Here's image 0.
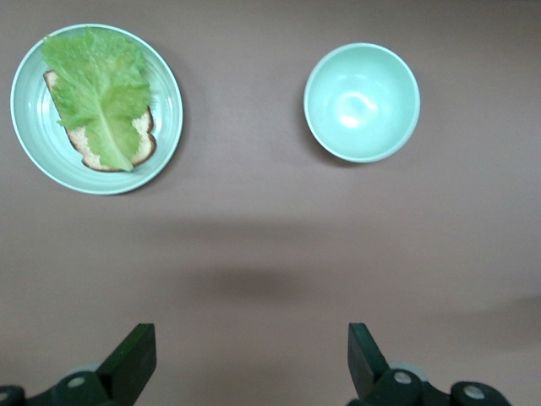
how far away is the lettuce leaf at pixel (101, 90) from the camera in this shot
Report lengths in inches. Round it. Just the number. 15
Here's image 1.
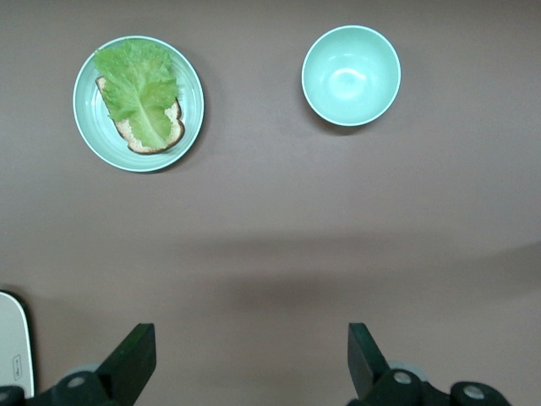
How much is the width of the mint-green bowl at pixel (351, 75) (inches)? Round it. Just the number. 5
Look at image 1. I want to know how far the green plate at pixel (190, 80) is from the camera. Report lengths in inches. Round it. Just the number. 19
